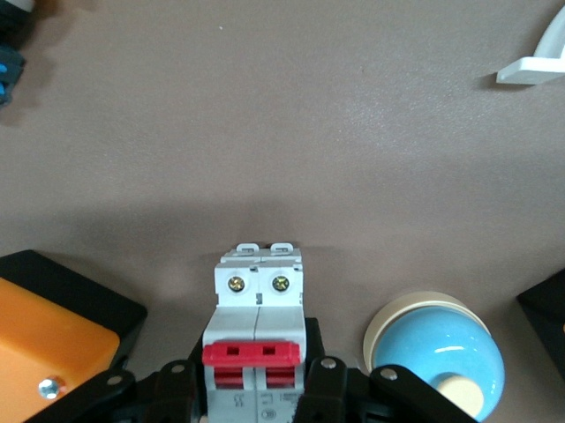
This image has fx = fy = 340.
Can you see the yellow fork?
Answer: no
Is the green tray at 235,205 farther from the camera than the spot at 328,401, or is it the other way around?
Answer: I can't answer that: there isn't a green tray in the photo.
